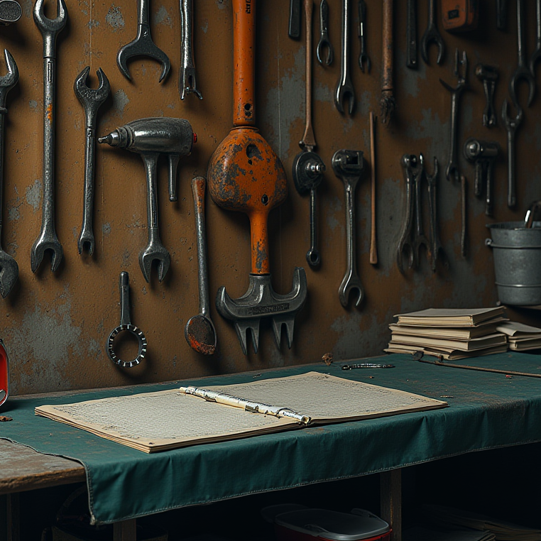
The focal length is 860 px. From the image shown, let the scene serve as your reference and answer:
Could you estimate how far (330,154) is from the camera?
3226mm

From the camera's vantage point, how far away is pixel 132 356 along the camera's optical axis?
110 inches

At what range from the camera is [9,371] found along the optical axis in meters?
2.57

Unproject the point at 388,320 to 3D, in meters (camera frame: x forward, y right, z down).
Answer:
(3.39, 0.47, 0.20)

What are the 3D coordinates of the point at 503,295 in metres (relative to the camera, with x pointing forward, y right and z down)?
(3.65, 0.99, 0.11)

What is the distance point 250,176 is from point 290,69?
19.2 inches

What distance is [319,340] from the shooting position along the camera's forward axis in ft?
10.5

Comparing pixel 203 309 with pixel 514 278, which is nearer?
pixel 203 309

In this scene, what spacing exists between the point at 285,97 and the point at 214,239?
59 centimetres

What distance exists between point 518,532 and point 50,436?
1.58 meters

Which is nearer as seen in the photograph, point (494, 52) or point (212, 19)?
point (212, 19)

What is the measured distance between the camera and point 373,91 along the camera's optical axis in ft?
10.9

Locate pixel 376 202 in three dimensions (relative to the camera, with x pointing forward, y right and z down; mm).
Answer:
(3346, 413, -264)

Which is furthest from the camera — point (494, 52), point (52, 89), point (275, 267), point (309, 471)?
point (494, 52)

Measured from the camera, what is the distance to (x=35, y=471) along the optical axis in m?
1.75

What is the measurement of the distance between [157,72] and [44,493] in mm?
1387

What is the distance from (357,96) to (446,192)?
0.58 m

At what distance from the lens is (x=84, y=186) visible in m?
2.67

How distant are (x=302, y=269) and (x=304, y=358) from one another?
0.33m

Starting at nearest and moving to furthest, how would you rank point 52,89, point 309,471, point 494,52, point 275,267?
1. point 309,471
2. point 52,89
3. point 275,267
4. point 494,52

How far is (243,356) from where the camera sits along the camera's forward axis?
9.90 feet

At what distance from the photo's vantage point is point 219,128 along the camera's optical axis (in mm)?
2951
